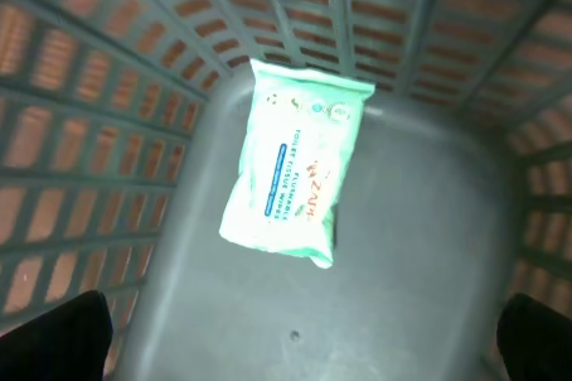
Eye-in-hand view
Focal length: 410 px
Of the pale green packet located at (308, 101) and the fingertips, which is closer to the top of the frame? The pale green packet located at (308, 101).
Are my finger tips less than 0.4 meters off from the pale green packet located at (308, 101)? Yes.
